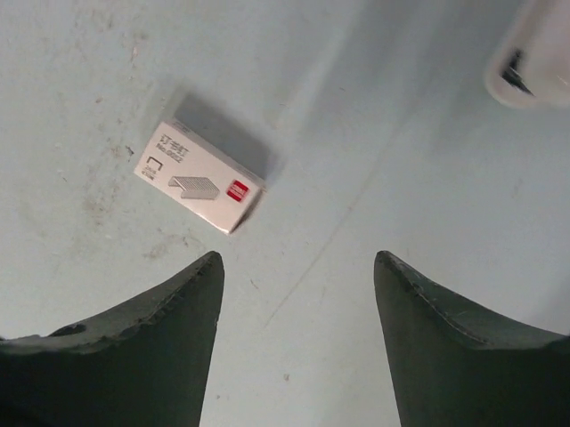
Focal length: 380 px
dist the point at (215, 192) to the point at (293, 98)? (in millimetres)
59mm
I want to know how far the point at (328, 70) is from the camera. (in millimetres)
179mm
Would the point at (266, 371) be more than 100mm from the camera in this shot?
yes
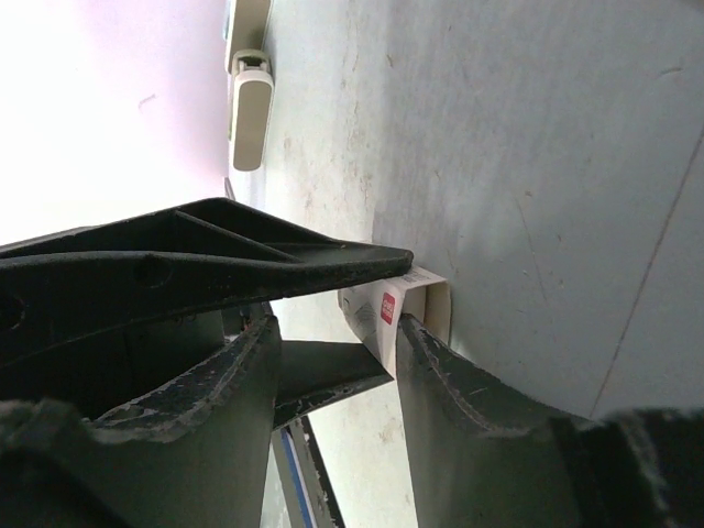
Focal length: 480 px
dist the point at (624, 378) to the point at (44, 198)? (in millimetres)
812mm
I want to know how far the point at (190, 468) is from the camera. (in millimetres)
63mm
Would the point at (124, 371) be more than 300mm from the camera in this shot?
no
